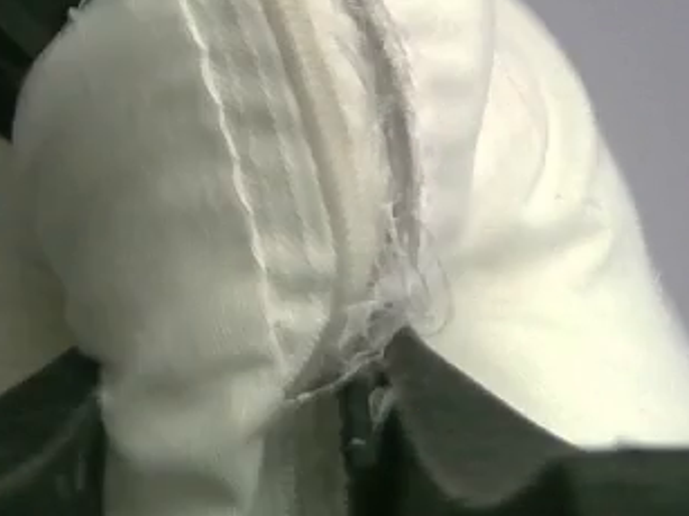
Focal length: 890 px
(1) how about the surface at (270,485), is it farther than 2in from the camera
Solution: yes
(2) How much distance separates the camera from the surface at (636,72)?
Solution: Estimated at 28.2in.
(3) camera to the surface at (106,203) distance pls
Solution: 3.7in or so.
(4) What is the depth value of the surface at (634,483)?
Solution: Looks like 1.4in.
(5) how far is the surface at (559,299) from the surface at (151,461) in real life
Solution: Close to 3.8in.
